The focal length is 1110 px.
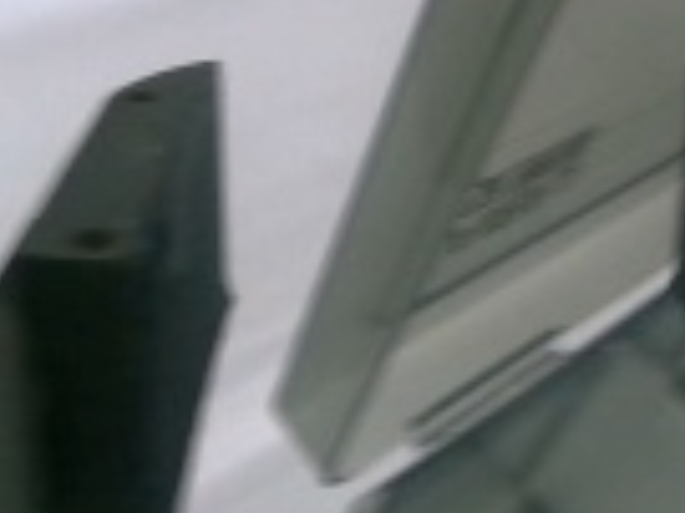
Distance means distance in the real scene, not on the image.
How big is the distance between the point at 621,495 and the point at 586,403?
1.6 centimetres

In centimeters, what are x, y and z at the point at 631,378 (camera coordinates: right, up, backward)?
(4.2, -1.8, -16.4)

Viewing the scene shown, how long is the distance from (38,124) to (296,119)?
56mm

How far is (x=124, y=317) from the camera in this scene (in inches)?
3.01

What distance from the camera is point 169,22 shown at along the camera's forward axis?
0.256 m

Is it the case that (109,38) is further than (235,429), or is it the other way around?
(109,38)

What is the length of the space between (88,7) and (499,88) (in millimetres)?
171

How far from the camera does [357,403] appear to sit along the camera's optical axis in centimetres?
14.7

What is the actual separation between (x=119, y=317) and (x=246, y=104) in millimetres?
172

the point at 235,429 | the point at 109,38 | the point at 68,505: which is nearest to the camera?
the point at 68,505

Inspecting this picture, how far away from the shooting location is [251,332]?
0.670 feet

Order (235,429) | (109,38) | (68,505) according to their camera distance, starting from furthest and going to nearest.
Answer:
(109,38) > (235,429) > (68,505)

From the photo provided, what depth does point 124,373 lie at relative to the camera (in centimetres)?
7.8

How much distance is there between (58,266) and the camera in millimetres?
76

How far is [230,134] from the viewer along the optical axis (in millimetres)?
237

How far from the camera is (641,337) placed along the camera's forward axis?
0.166 m

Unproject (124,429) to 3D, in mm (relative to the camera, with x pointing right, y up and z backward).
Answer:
(-15, -12, -80)

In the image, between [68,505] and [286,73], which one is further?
[286,73]

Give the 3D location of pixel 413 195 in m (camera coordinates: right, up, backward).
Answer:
(0.007, 0.007, -0.116)

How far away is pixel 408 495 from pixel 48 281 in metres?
0.078

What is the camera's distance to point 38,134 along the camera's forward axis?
22.3 cm

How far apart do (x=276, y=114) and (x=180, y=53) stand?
1.08 inches
